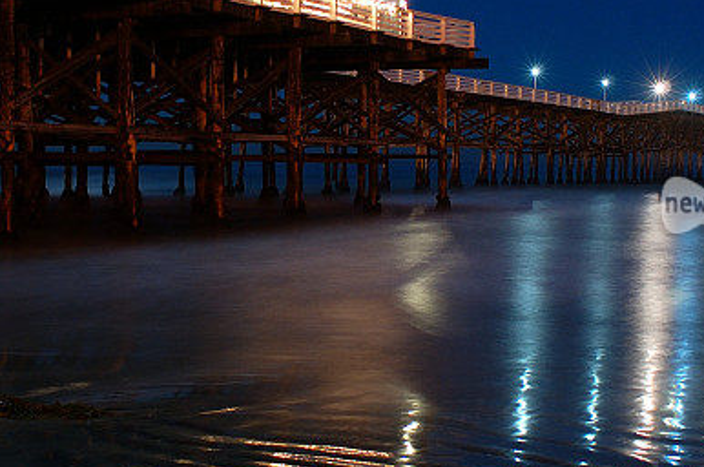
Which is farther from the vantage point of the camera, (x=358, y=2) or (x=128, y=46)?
(x=358, y=2)

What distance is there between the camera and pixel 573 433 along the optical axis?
6081 mm

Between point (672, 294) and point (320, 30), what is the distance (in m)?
14.4

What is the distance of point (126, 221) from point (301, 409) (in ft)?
53.0

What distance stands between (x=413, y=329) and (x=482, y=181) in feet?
198

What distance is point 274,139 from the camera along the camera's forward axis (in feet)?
85.1

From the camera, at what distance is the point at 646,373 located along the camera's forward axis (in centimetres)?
819

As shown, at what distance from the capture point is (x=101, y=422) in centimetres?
597

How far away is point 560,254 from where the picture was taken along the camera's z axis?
1963cm

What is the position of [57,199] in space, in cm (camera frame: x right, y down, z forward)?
(-1300, -150, 4216)

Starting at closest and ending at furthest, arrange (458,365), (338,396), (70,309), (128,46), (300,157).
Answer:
(338,396), (458,365), (70,309), (128,46), (300,157)

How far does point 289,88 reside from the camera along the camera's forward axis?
26.5 metres

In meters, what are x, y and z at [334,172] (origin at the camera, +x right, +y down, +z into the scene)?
(-1.12, -3.93, 61.49)

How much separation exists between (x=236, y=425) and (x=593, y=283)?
996 centimetres

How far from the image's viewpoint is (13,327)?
9757 mm

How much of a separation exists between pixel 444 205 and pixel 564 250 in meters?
14.3

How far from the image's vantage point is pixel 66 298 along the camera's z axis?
38.8ft

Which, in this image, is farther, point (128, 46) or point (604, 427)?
point (128, 46)

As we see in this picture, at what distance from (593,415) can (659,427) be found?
48cm

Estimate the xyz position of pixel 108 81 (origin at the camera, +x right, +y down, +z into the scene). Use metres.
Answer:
(-7.24, -4.53, 28.32)

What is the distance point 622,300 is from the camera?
1306 cm

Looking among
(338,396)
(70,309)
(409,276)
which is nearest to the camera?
(338,396)

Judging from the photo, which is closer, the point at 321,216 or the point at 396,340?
the point at 396,340
